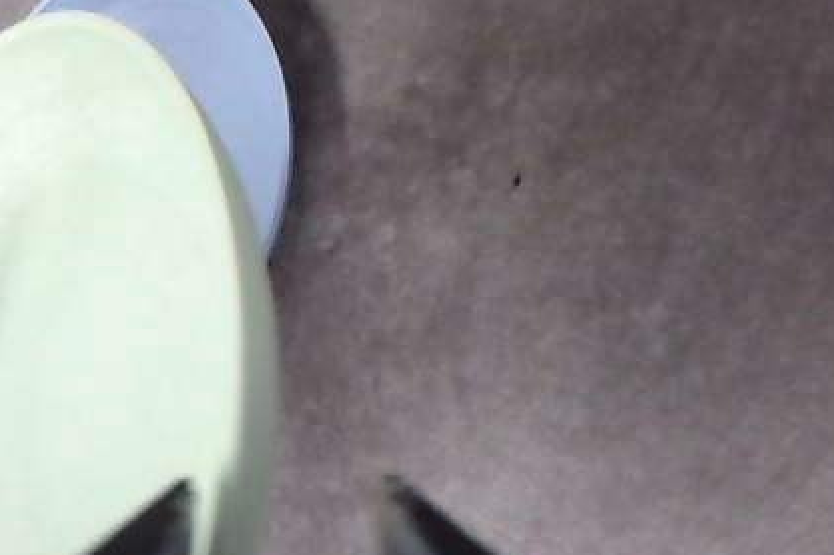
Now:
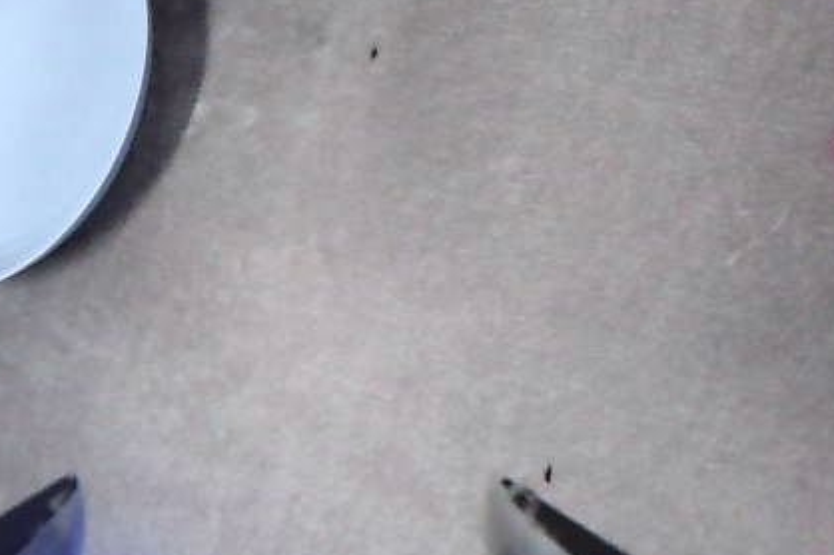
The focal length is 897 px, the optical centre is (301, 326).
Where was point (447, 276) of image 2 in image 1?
[584, 422]
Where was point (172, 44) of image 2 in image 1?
[312, 154]
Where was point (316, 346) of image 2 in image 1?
[445, 475]
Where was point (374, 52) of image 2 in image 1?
[516, 180]
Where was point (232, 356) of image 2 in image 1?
[361, 473]
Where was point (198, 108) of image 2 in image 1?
[336, 222]
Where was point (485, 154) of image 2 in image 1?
[630, 299]
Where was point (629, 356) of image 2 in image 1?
[777, 532]
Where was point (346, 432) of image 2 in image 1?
out of view
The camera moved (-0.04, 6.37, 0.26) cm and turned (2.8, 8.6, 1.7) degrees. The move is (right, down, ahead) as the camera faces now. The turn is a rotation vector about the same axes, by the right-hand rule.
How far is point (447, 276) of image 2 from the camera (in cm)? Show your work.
In image 1: (584, 422)
Lens distortion: small
Without the rotation = (584, 422) rotated by (-2.8, -8.6, -1.7) degrees = (446, 456)
Disparity in y = 456 - 276 = 180 px
Pixels from centre = 456 - 326 = 130 px
Depth = (focal length * move down - pixels from centre * move ahead) / disparity = (897 * 6.37 - 130 * 0.26) / 180 = (5713.89 - 33.8) / 180 = 5680.09 / 180 = 31.6 cm
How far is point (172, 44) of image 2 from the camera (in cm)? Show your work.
In image 1: (312, 154)
Lens distortion: small
Without the rotation = (312, 154) rotated by (-2.8, -8.6, -1.7) degrees = (173, 199)
Disparity in y = 199 - 44 = 155 px
Pixels from centre = 199 - 326 = -127 px
Depth = (focal length * move down - pixels from centre * move ahead) / disparity = (897 * 6.37 - (-127) * 0.26) / 155 = (5713.89 - (-33.02)) / 155 = 5746.91 / 155 = 37.1 cm
